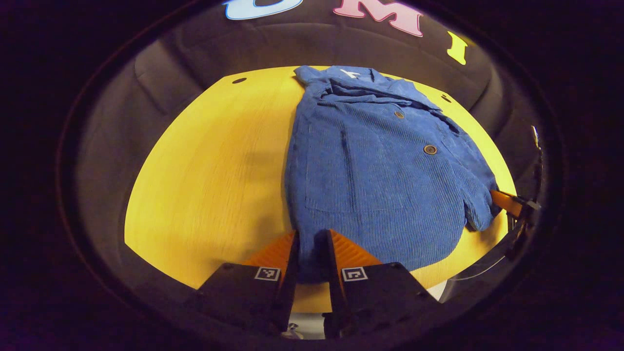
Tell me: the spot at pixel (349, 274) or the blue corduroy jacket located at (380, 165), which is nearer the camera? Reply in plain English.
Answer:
The nearer to the camera, of the spot at pixel (349, 274) and the blue corduroy jacket located at (380, 165), is the spot at pixel (349, 274).
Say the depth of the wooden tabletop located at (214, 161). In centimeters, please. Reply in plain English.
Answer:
The estimated depth of the wooden tabletop located at (214, 161) from the camera is 18.5 centimeters.
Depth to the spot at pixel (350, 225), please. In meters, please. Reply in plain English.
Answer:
The spot at pixel (350, 225) sits 0.132 meters from the camera.
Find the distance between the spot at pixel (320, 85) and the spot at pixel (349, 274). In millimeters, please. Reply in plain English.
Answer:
The spot at pixel (320, 85) and the spot at pixel (349, 274) sit about 328 millimeters from each other.
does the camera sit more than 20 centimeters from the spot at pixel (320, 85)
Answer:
yes
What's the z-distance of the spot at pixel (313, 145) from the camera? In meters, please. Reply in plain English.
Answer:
The spot at pixel (313, 145) has a depth from the camera of 0.181 meters.
